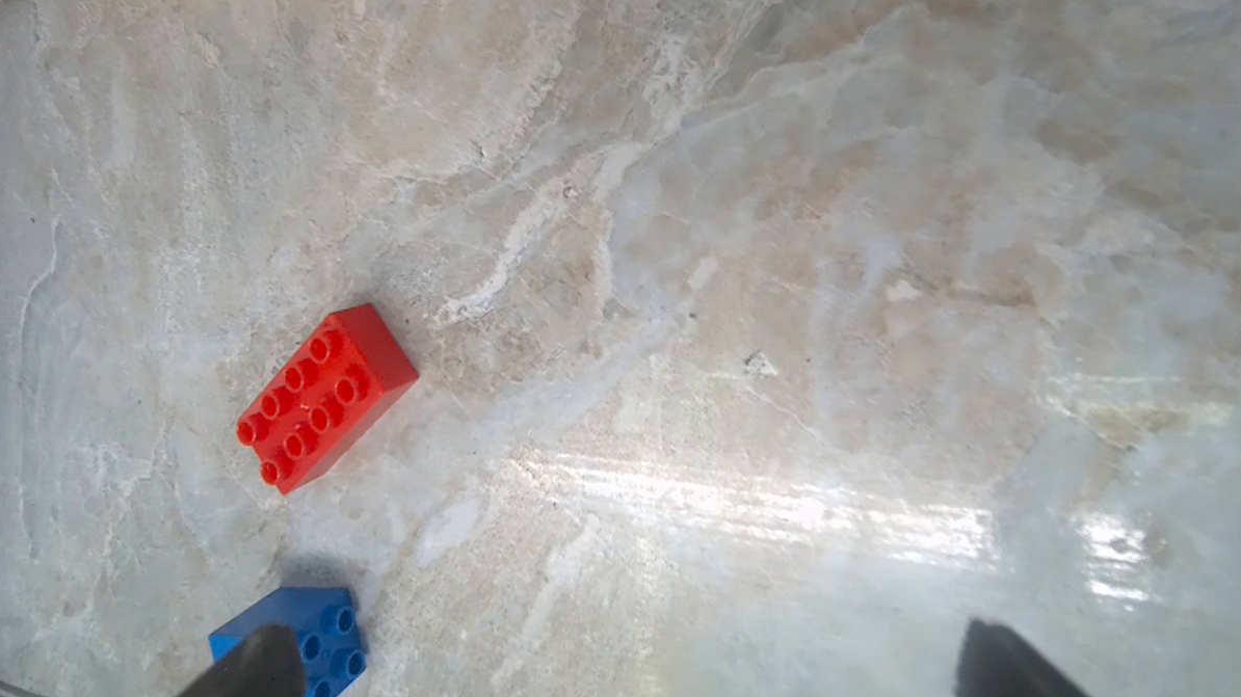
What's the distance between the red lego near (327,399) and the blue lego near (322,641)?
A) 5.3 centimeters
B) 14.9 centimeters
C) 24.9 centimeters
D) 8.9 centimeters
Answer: D)
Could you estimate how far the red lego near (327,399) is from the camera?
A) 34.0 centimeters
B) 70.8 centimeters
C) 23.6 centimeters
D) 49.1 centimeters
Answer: C)
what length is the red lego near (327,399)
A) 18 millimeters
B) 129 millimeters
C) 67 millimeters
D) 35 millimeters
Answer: C)
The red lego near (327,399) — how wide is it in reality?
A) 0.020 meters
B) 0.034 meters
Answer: B)
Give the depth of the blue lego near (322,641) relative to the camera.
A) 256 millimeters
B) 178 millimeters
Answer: A)
